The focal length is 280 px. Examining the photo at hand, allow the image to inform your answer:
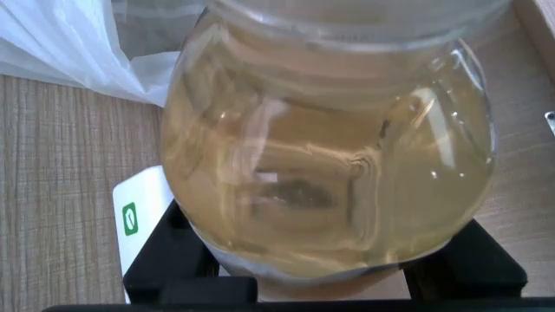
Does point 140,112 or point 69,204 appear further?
point 140,112

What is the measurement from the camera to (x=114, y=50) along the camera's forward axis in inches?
5.18

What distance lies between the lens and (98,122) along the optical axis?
0.614 feet

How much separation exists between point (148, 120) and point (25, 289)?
0.12m

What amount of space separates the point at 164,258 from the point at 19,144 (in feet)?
0.47

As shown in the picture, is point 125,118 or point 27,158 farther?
point 125,118

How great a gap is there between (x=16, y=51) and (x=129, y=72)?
77 mm

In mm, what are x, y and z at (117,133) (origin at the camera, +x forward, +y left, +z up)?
(194, 109, 15)

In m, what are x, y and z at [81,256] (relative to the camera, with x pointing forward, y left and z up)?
(0.157, 0.109, -0.057)

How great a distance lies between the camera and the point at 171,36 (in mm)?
265

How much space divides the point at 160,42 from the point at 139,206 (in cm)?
17.5

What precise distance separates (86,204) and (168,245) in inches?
4.97

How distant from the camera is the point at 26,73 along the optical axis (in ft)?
0.54

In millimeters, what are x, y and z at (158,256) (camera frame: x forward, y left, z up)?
(70, 29, -25)

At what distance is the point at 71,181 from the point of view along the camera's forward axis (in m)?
0.17

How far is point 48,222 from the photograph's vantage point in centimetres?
15.1

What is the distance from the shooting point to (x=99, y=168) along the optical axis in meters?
0.18

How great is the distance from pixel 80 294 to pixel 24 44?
0.454ft

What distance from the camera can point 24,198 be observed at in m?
0.15

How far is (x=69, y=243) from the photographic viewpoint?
0.509ft

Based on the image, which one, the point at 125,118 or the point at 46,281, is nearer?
the point at 46,281
